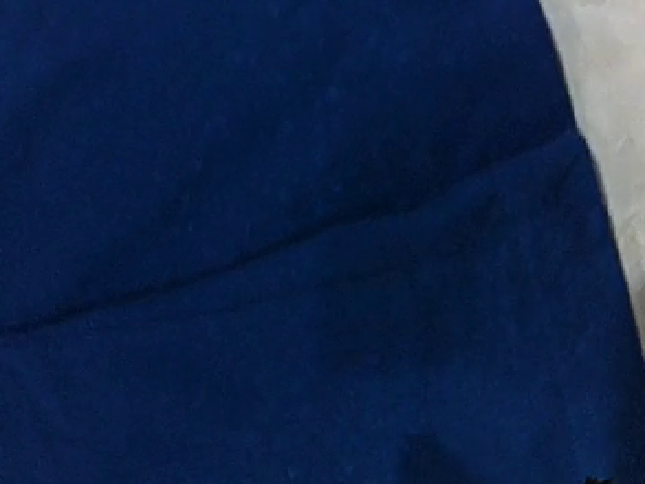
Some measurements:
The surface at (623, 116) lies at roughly 16.2 cm from the camera.
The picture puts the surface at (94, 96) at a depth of 21.2 cm.
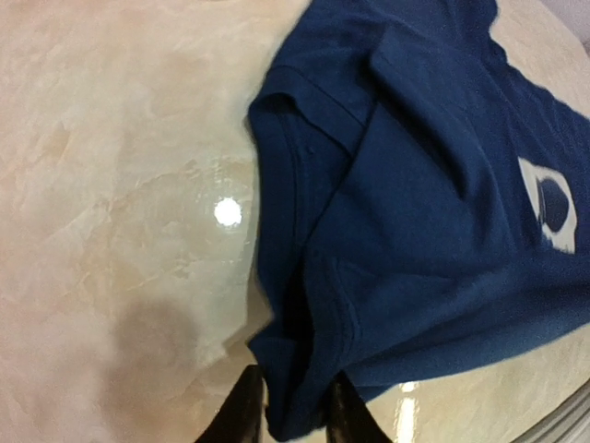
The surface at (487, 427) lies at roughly 18.2 cm from the camera.
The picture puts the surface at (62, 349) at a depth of 11.5 cm.
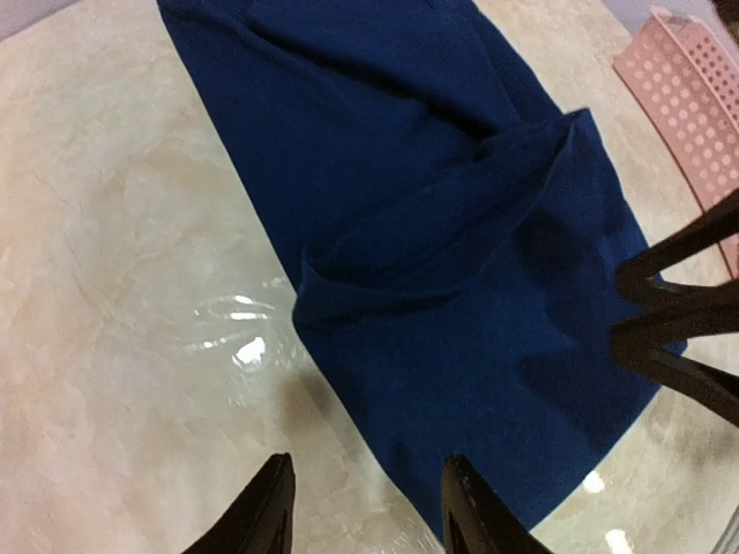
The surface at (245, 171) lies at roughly 19.8 cm from the camera.
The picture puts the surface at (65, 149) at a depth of 18.2 cm.
